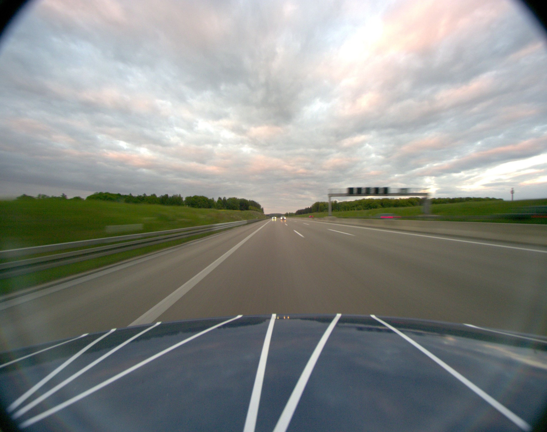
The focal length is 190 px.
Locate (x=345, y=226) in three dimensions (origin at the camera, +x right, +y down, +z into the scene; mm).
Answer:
(9113, 1007, 24653)

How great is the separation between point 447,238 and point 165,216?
71.3 ft

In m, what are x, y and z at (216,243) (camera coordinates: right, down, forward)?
(-3.69, 1.62, 12.24)

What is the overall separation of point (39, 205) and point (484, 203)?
5242 cm

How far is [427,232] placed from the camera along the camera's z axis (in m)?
12.9

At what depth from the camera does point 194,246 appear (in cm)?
1138

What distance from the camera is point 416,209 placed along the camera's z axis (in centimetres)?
4716

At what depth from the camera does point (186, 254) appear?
9000mm

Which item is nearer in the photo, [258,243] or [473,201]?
[258,243]

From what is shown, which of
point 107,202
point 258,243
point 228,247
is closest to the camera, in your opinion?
point 228,247

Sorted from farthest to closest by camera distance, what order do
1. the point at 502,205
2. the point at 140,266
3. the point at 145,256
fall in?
the point at 502,205 → the point at 145,256 → the point at 140,266

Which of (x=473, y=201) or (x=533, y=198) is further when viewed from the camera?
(x=473, y=201)

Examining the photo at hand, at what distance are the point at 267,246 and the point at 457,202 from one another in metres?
46.5

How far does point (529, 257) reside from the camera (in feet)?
20.9

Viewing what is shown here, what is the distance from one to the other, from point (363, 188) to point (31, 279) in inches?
1697

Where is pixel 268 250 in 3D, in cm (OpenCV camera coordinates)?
(-28, 156, 918)

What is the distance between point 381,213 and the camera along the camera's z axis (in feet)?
198

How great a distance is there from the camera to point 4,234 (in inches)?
289

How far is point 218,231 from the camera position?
61.5 ft

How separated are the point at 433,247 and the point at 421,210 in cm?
4523

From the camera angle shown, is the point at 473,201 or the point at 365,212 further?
the point at 365,212

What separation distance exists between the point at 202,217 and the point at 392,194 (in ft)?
122

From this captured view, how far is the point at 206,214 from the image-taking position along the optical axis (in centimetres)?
3163
